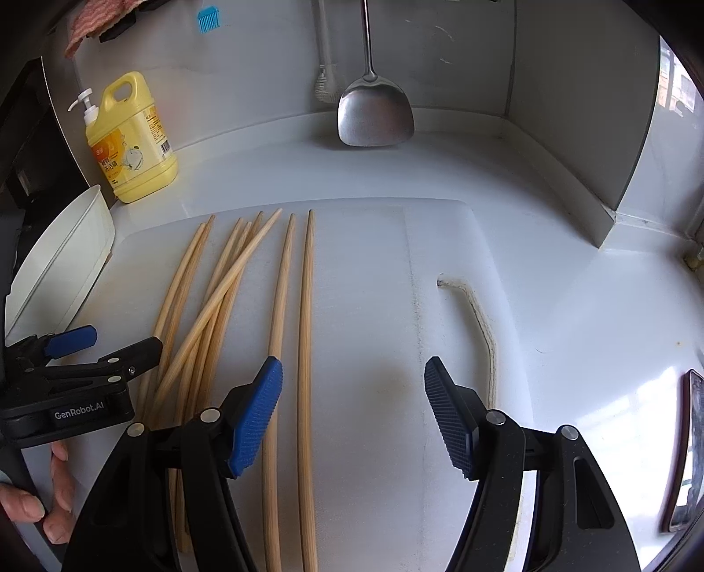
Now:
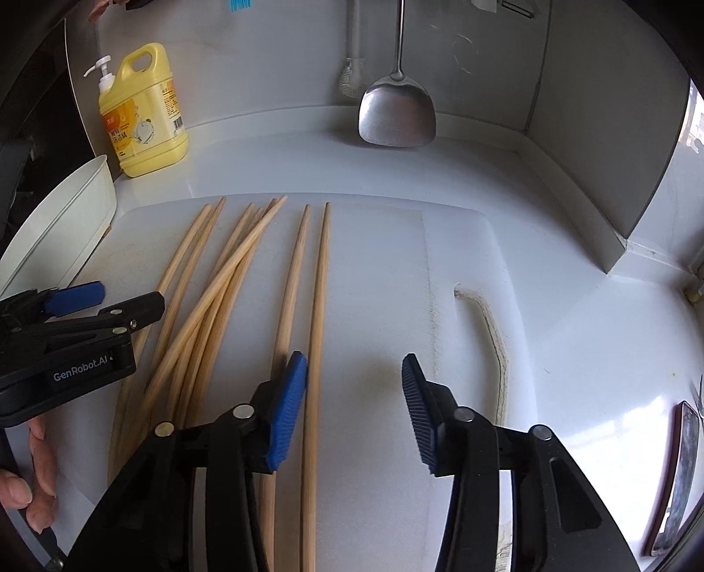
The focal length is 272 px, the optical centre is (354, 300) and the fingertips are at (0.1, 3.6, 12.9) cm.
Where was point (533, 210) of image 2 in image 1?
[521, 193]
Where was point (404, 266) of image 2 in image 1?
[387, 262]
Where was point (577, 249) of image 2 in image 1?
[567, 227]
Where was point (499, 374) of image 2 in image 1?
[489, 359]
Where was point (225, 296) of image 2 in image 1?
[222, 308]
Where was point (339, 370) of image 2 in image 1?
[329, 369]
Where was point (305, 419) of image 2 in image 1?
[297, 422]
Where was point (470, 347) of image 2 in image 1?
[458, 334]
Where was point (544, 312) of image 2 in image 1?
[537, 294]
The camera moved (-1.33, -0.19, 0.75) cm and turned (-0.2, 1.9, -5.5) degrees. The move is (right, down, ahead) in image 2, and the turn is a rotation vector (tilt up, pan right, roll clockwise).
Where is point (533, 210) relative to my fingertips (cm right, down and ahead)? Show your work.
Same point in image 1: (521, 193)
Lens distortion: too large to triangulate
Depth by eye ≈ 23.8 cm
Right of the camera ≈ 19.7 cm
Down from the camera ≈ -9.9 cm
From the fingertips = (right, down, depth) - fingertips = (19.7, -9.9, 23.8) - (0.1, 3.6, 12.9) = (19.6, -13.5, 10.9) cm
Would the fingertips close on that exact spot? no
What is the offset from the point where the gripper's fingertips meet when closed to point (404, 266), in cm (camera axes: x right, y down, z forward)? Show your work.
Same point in image 1: (387, 262)
Lens distortion: small
With the camera's turn undone = (387, 262) rotated by (0.2, -1.9, 5.5) degrees = (381, 264)
Parallax in x = 381 - 404 = -23 px
Pixels from centre = 381 - 354 = 27 px
Depth = (focal length * move right - pixels from centre * move ahead) / parallax = (272 * (-1.33) - 27 * 0.75) / (-23) = (-361.76 - 20.25) / (-23) = -382.01 / (-23) = 16.6 cm
Right of the camera = (x - centre x) * depth / focal length = (404 - 354) * 16.6 / 272 = 3.1 cm
Down from the camera = (y - centre y) * depth / focal length = (266 - 300) * 16.6 / 272 = -2.1 cm
From the fingertips = (right, down, depth) - fingertips = (3.1, -2.1, 16.6) - (0.1, 3.6, 12.9) = (3.0, -5.7, 3.7) cm
Would the fingertips close on that exact spot? no
